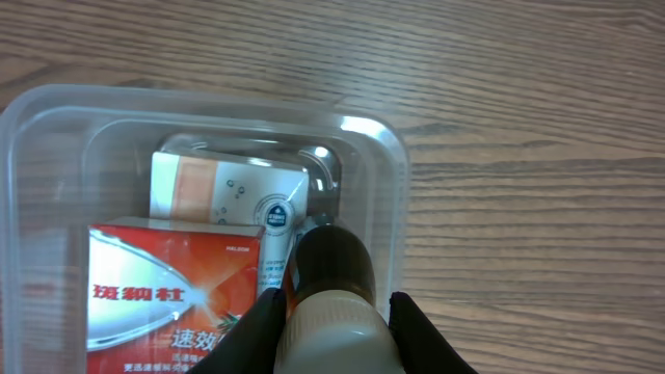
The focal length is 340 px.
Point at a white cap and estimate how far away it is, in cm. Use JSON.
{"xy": [336, 341], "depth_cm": 7.1}
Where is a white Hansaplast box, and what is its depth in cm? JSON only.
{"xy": [213, 187], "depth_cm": 16.3}
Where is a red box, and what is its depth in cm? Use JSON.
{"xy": [171, 282], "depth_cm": 14.3}
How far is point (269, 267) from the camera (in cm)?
16.1
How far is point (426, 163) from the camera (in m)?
0.220
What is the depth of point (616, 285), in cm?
24.7
